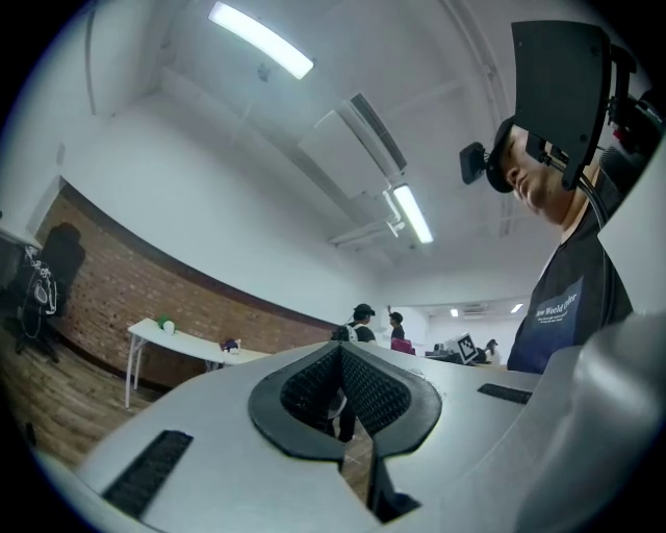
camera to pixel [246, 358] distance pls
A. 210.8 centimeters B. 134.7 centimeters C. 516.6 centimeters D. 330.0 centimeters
B
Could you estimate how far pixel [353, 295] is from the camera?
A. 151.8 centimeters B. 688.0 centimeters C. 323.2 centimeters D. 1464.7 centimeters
C
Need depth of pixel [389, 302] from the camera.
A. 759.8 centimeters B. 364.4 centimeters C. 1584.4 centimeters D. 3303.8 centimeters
B
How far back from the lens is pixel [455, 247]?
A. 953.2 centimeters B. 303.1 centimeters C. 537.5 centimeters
B
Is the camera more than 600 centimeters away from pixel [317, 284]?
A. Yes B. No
B
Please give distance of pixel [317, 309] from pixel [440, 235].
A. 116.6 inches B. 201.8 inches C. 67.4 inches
A
